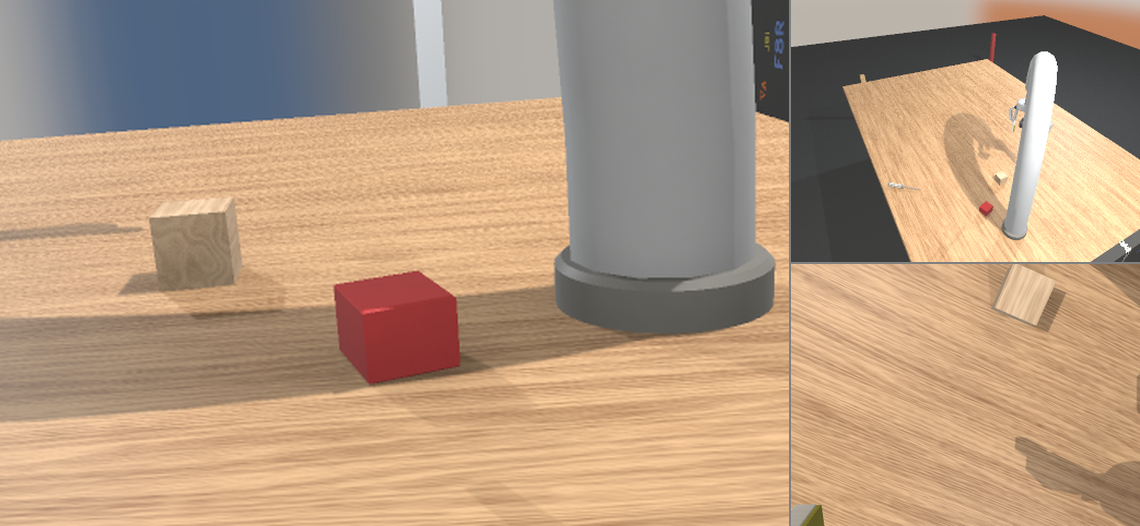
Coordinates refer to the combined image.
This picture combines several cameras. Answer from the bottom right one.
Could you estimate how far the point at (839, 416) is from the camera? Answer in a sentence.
Measured from the camera, the point at (839, 416) is 0.317 meters away.
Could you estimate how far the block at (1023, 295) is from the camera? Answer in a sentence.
Measured from the camera, the block at (1023, 295) is 0.254 meters away.
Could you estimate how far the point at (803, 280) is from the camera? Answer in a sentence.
Measured from the camera, the point at (803, 280) is 0.286 meters away.
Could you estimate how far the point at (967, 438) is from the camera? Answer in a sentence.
Measured from the camera, the point at (967, 438) is 0.323 meters away.
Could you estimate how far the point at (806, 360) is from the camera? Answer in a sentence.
Measured from the camera, the point at (806, 360) is 0.304 meters away.
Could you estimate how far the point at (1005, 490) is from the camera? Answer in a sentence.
Measured from the camera, the point at (1005, 490) is 0.337 meters away.
